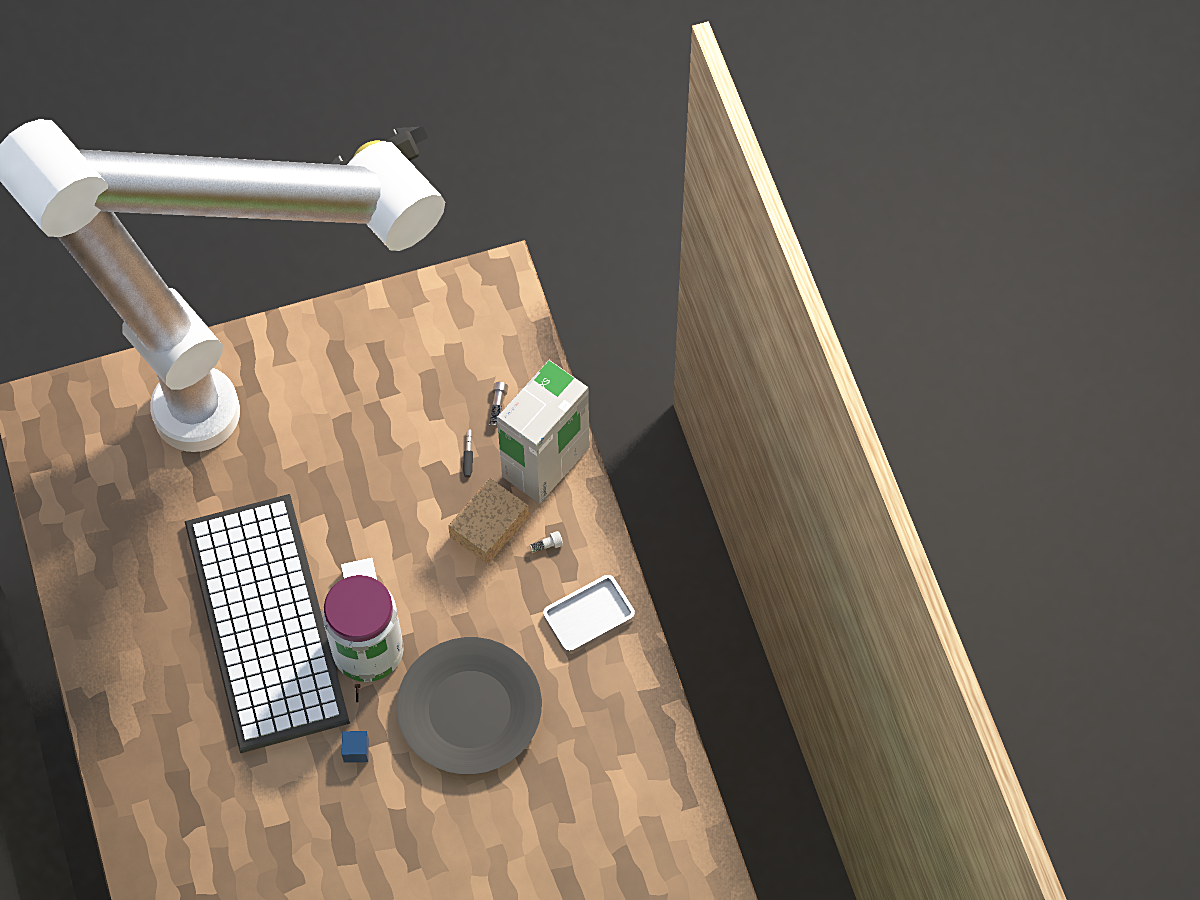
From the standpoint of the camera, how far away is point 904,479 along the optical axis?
3731 mm

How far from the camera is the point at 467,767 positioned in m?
2.88

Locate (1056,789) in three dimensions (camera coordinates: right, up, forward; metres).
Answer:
(0.638, -0.474, 3.522)

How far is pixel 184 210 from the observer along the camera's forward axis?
257.9cm

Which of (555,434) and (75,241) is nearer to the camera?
(75,241)

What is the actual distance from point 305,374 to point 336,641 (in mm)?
420

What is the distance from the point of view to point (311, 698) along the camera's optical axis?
2.92 metres

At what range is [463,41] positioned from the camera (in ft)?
13.37

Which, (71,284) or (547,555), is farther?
(71,284)

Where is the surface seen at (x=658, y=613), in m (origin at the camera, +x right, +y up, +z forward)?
(0.084, -0.236, 3.639)

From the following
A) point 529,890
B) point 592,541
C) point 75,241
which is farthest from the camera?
point 592,541

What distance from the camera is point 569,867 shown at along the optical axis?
112.05 inches

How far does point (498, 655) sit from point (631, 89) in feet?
4.51

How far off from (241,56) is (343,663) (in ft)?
4.87

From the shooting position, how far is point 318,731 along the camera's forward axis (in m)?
2.91

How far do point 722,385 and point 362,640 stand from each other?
0.74 meters

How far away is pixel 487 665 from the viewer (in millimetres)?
2944

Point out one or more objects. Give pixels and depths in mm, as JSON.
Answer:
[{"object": "box", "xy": [488, 521], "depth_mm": 2995}, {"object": "jar", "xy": [363, 628], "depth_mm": 2826}]
